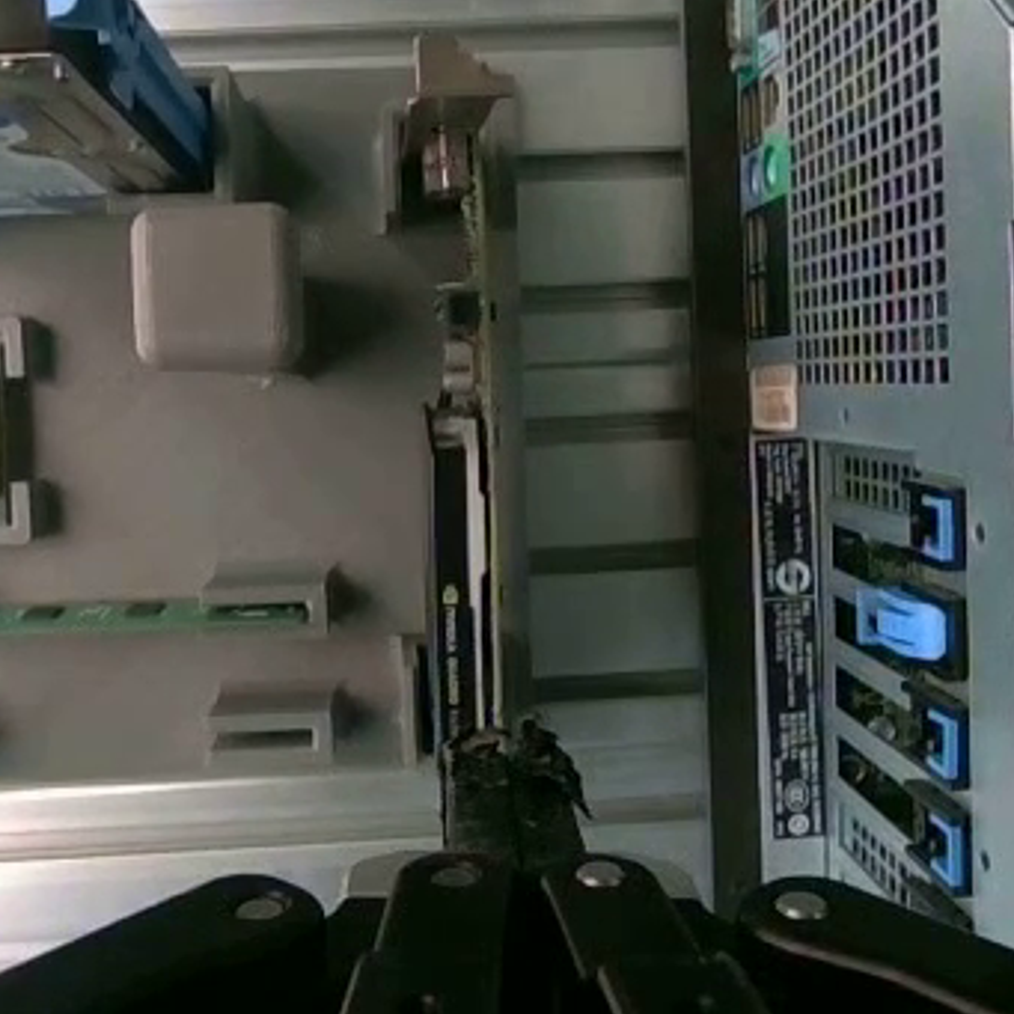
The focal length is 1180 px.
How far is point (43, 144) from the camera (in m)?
0.25
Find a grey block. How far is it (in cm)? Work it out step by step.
Location: (212, 269)
Edges: (132, 288), (301, 288)
Span in pixels = 301 - 132 = 169 px
Actual span ≈ 3.0 cm
Distance from the camera = focal length · actual span / span in pixels = 1180 · 3.0 / 169 = 20.9 cm
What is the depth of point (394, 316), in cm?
35.0
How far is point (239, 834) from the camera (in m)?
0.36
